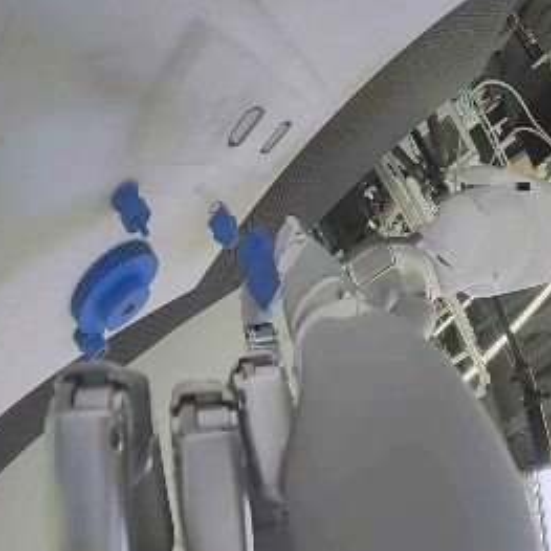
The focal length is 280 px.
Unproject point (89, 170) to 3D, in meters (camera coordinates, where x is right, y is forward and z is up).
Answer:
(-0.075, 0.104, 0.036)

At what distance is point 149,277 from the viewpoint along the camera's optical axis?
0.19 meters

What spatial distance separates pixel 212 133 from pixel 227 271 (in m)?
0.27

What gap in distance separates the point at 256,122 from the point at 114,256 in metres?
0.10

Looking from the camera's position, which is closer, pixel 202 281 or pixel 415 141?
pixel 202 281

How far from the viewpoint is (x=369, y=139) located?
396 mm

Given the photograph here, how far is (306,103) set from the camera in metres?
0.18

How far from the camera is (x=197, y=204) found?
0.651 ft

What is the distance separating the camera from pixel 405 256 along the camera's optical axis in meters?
0.24

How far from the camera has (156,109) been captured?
108 mm

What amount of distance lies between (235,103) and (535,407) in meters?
0.77

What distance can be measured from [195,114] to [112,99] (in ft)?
0.14

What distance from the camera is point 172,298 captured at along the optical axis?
30.3cm

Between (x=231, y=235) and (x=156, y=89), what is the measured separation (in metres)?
0.14

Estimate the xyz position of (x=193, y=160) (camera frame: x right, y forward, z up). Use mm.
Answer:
(-45, 154, 51)

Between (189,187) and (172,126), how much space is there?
0.05 m

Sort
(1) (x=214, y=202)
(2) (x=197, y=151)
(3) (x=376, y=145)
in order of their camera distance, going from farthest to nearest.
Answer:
(3) (x=376, y=145), (1) (x=214, y=202), (2) (x=197, y=151)

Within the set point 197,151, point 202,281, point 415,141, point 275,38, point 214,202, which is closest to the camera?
point 275,38

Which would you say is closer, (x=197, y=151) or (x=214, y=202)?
(x=197, y=151)

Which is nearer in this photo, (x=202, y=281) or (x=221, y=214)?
(x=221, y=214)

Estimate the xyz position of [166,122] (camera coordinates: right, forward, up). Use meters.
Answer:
(-0.048, 0.118, 0.054)

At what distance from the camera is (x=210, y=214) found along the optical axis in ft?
0.75

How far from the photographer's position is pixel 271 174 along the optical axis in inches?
9.94
